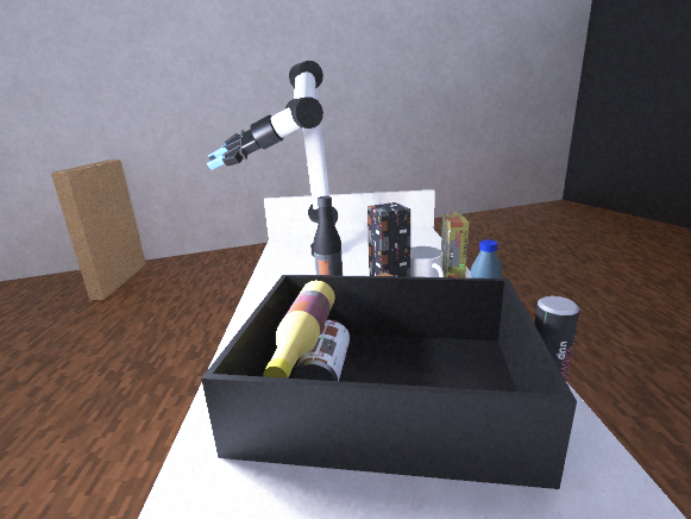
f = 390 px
(1) I'd like the distance from the camera to the can at (325,355). [cm]
Solution: 57.3 centimeters
(2) I'd like the distance from the camera to the box at (454,244). [cm]
Solution: 84.3 centimeters
(3) I'd like the distance from the camera to the bottle at (300,327). [cm]
Solution: 54.9 centimeters
(4) I'd like the distance from the camera to point (621,352). [cm]
Solution: 171.3 centimeters
(5) I'd like the distance from the camera to point (287,294). [cm]
Solution: 72.6 centimeters
